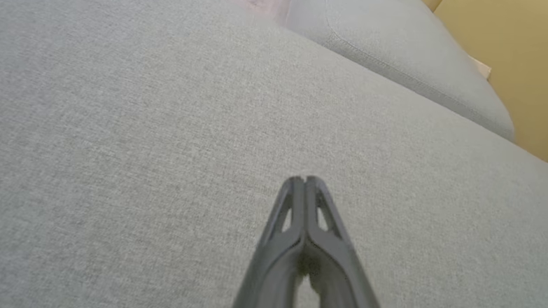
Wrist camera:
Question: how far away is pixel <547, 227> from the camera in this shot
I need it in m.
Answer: Pixel <547, 227> sits about 0.341 m away.

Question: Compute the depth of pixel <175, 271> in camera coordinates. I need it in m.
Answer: Estimated at 0.173 m.

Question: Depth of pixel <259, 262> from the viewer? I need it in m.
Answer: 0.072 m or so.

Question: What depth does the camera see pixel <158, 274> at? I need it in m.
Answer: Roughly 0.169 m.

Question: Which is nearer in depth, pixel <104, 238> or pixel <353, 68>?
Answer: Pixel <104, 238>.

